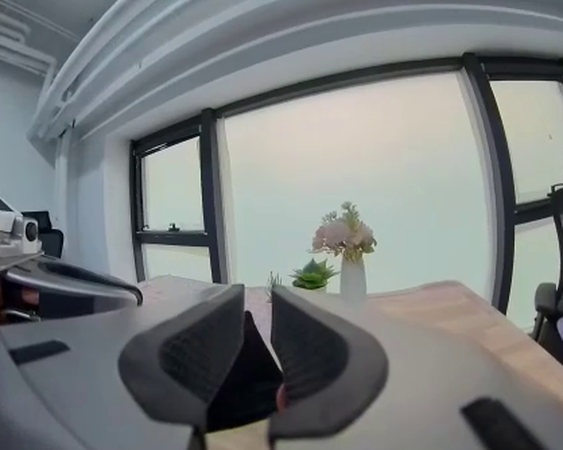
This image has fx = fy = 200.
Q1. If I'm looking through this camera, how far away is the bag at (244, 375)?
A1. It's about 38.6 cm away.

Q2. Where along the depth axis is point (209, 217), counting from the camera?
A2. Somewhere near 128.8 cm.

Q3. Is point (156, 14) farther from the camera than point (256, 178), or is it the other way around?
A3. Point (256, 178).

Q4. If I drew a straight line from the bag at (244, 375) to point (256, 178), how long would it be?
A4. Straight line: 107.2 cm.

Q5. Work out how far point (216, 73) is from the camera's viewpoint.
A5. The depth is 87.9 cm.

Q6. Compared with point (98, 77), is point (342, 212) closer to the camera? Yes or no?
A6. yes

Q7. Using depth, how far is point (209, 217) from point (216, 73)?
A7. About 88.8 cm.

